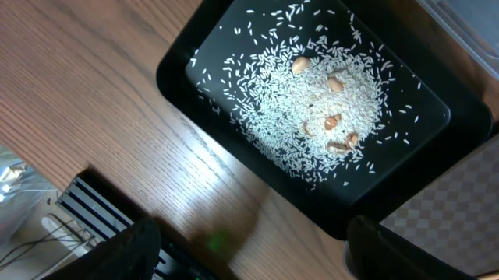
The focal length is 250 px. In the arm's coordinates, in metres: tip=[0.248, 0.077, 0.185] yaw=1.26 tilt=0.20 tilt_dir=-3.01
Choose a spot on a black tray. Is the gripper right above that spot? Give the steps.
Black tray: at (451, 129)
Where the gripper would land: (266, 123)
Error right in the image ≈ 0.189 m
Error up in the image ≈ 0.002 m
Image right, in the arm's axes = (cos(yaw), sin(yaw)) = (cos(1.26), sin(1.26)) = (0.306, 0.952)
Image up, in the arm's axes = (-sin(yaw), cos(yaw)) = (-0.952, 0.306)
Move = error right * image right + error up * image up = 0.189 * (0.306, 0.952) + 0.002 * (-0.952, 0.306) = (0.056, 0.181) m
Goal = tip + move = (0.248, 0.077) + (0.056, 0.181) = (0.304, 0.258) m
Distance to move = sqrt(0.056^2 + 0.181^2) = 0.189 m
Lined up (within 0.02 m)? 0.189 >= 0.02, so no
